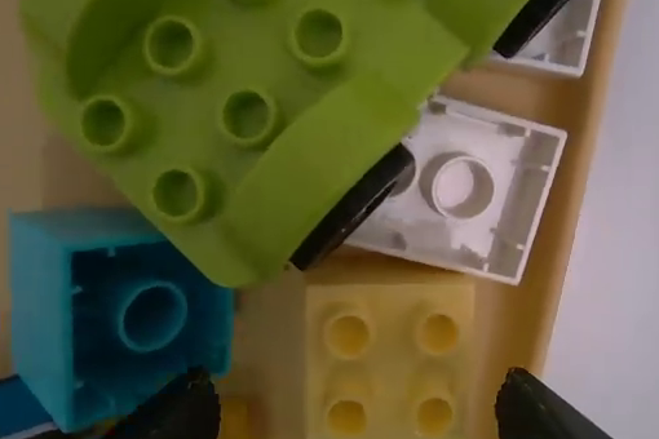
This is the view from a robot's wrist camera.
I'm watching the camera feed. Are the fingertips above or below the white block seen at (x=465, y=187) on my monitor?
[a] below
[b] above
[a]
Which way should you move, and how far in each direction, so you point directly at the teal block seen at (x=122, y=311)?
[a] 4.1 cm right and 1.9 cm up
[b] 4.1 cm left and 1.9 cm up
[b]
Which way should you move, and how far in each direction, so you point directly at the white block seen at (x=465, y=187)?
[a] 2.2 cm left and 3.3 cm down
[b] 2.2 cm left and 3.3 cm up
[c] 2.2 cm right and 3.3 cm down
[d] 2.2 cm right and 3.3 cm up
[d]
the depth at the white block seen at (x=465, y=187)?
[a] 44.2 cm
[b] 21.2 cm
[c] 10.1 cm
[c]
